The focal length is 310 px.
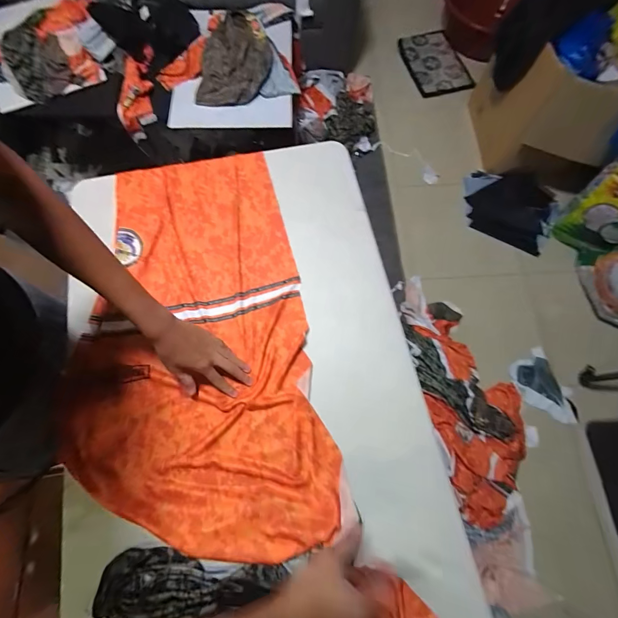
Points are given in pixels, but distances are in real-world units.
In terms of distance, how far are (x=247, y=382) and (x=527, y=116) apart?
1656mm

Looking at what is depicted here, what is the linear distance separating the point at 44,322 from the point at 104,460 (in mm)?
304

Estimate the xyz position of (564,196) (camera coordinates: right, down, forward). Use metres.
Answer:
(1.244, -0.549, 1.519)

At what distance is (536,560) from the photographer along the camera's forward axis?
1.080 metres

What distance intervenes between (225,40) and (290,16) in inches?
15.18

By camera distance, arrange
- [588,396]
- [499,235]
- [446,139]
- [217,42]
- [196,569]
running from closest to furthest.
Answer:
[196,569] < [217,42] < [588,396] < [499,235] < [446,139]

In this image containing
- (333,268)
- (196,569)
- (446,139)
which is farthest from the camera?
(446,139)

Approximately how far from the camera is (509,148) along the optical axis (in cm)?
149.2

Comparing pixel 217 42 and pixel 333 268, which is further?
pixel 217 42

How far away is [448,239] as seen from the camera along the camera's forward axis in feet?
4.919

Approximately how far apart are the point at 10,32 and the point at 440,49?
211.2 cm

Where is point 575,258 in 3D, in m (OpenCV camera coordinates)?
(1.198, -0.228, 1.404)

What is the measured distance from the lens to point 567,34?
114.1 cm

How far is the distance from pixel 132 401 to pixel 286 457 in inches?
10.82

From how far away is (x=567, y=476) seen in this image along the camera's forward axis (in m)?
1.199

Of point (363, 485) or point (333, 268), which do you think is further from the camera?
point (333, 268)

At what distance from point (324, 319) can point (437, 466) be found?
12.94 inches

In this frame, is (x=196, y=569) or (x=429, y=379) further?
(x=429, y=379)

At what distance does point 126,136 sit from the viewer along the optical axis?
66.16 inches

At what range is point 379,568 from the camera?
464mm

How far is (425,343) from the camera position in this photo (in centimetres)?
121.2

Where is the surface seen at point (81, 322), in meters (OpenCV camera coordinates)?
(-0.404, 0.024, 0.554)

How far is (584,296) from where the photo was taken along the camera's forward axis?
1.384 m
